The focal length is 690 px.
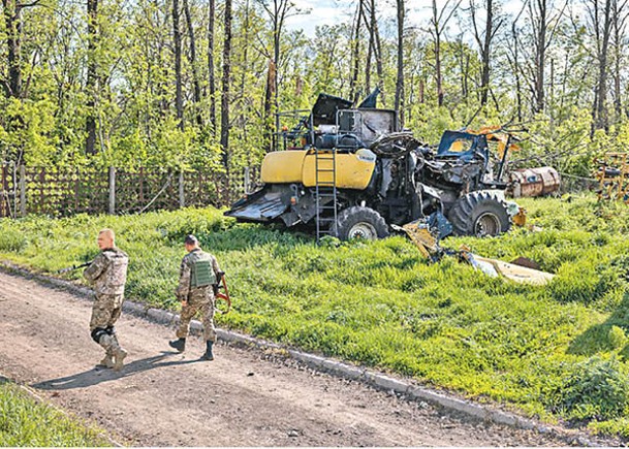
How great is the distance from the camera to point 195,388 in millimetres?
7496

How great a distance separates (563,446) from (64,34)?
3273 centimetres

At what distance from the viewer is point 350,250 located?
13.4 metres

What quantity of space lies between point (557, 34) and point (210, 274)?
1709 inches

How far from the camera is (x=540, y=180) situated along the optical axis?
26.6m

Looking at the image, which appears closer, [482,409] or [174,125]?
[482,409]

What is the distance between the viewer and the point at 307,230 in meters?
16.2

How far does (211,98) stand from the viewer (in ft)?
110

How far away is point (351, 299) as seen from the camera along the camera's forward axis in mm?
10453

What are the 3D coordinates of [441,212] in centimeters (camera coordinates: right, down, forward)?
(296, -29, 1614)

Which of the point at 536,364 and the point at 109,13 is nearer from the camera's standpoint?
the point at 536,364

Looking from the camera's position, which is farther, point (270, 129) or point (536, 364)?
point (270, 129)

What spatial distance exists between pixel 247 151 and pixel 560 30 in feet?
79.3

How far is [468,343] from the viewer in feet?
27.7

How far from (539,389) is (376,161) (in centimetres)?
899

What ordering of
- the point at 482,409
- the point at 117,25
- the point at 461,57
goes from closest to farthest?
1. the point at 482,409
2. the point at 117,25
3. the point at 461,57

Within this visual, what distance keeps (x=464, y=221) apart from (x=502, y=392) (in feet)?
28.8

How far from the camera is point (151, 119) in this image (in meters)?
30.9

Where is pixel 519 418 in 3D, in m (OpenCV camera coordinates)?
(1.94, 1.84, 6.55)

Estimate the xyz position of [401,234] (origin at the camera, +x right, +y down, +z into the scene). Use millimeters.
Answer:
(1921, 229, 15336)

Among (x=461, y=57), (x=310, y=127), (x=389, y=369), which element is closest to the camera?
(x=389, y=369)

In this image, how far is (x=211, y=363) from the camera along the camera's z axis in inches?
334

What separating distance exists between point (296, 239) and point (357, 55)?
2605cm
